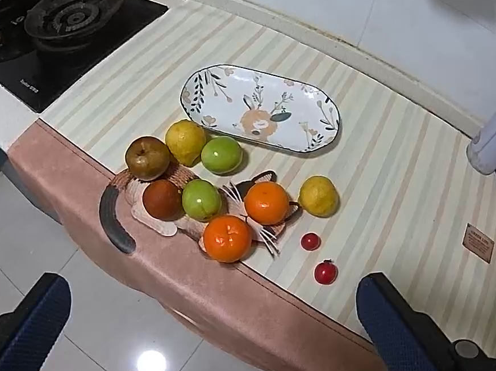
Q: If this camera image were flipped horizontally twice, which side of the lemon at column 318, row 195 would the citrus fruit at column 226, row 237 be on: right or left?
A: left
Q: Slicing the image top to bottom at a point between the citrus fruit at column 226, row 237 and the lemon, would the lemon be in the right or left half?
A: right
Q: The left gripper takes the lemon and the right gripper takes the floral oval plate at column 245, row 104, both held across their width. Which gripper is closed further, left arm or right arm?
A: left arm
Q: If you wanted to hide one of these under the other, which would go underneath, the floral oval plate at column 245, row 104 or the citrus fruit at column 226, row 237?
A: the citrus fruit
